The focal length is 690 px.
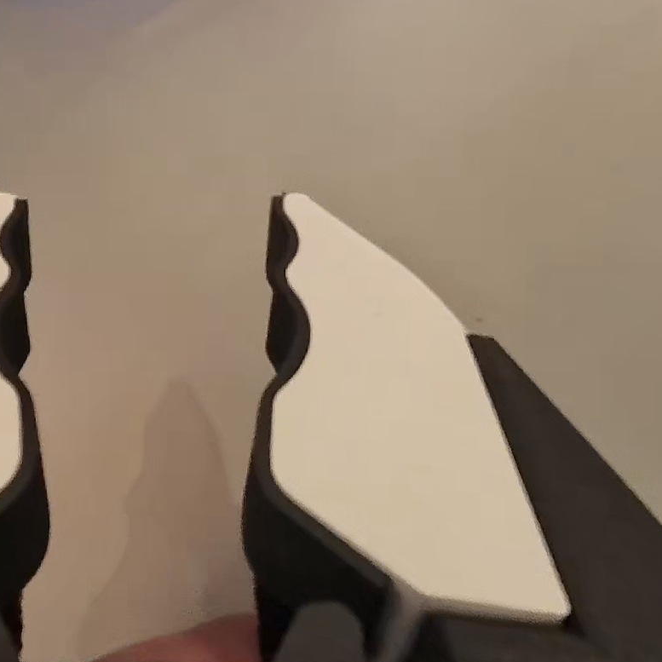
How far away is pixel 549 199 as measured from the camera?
244 millimetres

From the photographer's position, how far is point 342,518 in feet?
0.240

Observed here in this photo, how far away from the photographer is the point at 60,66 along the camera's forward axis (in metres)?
0.280

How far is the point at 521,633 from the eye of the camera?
6.9 centimetres

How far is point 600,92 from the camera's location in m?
0.266

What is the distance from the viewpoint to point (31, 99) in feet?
0.886

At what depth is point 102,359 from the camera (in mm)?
213

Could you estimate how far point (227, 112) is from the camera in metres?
0.264

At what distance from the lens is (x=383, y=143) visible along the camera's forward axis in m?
0.256
